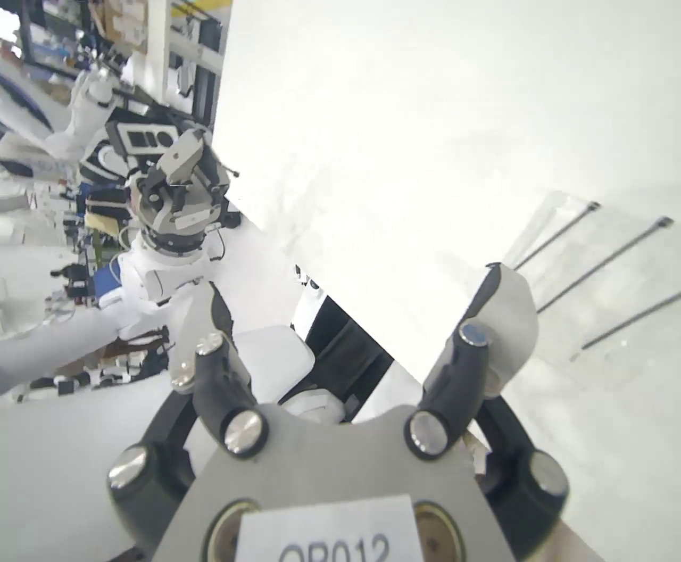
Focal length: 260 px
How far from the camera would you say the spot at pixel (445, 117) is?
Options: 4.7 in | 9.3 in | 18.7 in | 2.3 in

9.3 in

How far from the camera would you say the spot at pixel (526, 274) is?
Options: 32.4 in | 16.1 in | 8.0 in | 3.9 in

8.0 in

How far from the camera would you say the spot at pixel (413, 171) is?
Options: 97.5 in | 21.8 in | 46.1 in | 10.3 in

10.3 in

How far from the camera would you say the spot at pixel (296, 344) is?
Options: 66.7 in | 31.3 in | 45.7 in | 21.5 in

21.5 in

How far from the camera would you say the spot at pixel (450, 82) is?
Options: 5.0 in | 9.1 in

9.1 in

